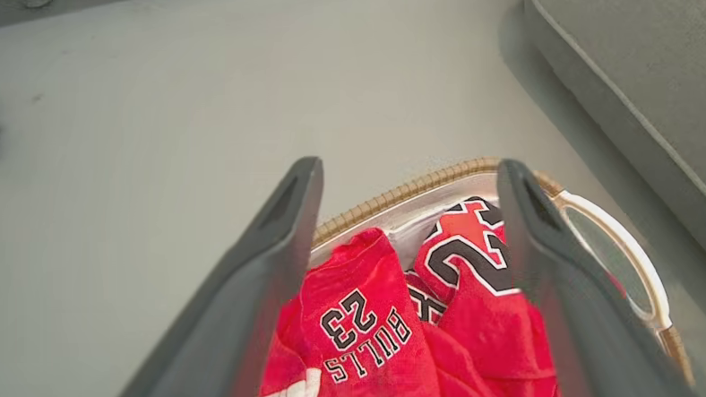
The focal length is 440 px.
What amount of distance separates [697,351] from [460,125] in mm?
349

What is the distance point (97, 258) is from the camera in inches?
16.85

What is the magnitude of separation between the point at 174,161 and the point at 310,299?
243 mm

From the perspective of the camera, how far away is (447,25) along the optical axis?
1.943 feet

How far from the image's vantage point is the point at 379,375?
0.290 meters

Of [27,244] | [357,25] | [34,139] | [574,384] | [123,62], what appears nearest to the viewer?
[574,384]

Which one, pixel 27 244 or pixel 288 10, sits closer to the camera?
pixel 27 244

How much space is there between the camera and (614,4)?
14.87 inches

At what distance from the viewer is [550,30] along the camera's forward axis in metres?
0.466

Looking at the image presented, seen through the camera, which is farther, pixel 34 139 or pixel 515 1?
pixel 515 1

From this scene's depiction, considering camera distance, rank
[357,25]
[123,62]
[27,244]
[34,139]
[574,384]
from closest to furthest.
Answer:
[574,384], [27,244], [34,139], [123,62], [357,25]

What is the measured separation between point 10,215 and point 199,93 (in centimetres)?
21.4

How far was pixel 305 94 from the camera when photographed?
522 millimetres

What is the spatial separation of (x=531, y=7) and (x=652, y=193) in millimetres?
271

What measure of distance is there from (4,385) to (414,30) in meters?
0.566

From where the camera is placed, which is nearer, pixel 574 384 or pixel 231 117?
pixel 574 384

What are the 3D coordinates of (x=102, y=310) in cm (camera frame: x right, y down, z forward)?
(-21.7, 9.7, 41.1)

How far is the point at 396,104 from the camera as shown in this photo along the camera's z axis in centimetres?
52.8

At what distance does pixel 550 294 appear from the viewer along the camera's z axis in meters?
0.078

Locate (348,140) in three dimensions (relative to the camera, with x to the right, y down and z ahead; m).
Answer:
(-0.005, -0.068, 0.500)

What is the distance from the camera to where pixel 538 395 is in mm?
288

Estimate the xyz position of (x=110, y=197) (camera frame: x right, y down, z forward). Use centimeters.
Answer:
(-23.7, -0.2, 45.3)

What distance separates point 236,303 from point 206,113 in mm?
464
